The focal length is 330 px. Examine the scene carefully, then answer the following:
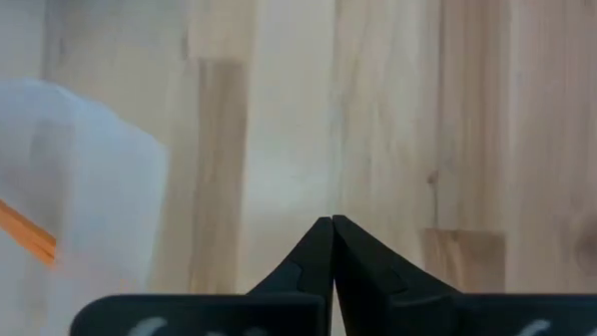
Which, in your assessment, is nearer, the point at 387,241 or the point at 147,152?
the point at 387,241

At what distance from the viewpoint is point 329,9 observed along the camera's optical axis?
171 mm

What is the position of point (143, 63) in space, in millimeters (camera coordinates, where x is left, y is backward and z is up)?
(88, -184, 59)

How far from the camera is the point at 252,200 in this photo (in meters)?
0.169

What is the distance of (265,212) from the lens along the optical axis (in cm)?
16.8

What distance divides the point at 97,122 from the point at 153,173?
0.046m

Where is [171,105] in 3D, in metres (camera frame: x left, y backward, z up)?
(0.070, -0.180, 0.034)

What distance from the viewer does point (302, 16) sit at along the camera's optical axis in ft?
0.567

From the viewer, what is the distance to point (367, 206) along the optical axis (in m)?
0.160

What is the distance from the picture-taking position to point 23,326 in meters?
0.180

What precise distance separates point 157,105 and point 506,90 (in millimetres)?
180

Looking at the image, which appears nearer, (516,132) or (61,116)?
(516,132)

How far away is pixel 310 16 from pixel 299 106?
0.159 feet

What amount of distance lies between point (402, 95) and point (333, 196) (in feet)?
0.199

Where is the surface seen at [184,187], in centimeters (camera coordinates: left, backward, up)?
(6.1, -17.5, -1.0)

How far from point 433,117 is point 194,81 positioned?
0.127 metres

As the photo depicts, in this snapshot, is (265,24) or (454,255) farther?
(265,24)

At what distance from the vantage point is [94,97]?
18.7cm

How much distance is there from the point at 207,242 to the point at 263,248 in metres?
0.030

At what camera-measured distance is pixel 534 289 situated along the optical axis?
14.7 cm

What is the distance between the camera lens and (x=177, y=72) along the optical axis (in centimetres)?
18.1
